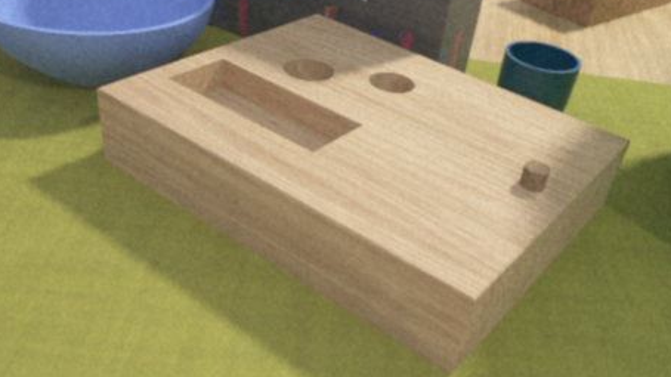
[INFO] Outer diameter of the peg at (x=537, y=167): 8 mm
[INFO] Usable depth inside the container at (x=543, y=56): 21 mm
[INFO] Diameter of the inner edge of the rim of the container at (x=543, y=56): 32 mm
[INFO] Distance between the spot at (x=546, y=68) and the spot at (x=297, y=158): 176 mm
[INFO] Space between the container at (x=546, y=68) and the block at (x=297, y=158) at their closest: 38 mm
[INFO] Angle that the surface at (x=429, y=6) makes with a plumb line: 0 deg
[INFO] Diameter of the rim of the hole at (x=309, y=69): 20 mm
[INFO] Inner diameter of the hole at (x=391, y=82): 18 mm
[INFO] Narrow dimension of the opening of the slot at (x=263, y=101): 28 mm
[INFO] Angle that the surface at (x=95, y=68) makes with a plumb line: 40 deg
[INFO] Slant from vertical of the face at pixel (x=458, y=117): 90 deg
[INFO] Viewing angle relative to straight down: 56 deg
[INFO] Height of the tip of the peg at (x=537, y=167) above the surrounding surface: 7 mm
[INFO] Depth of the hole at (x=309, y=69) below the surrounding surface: 8 mm
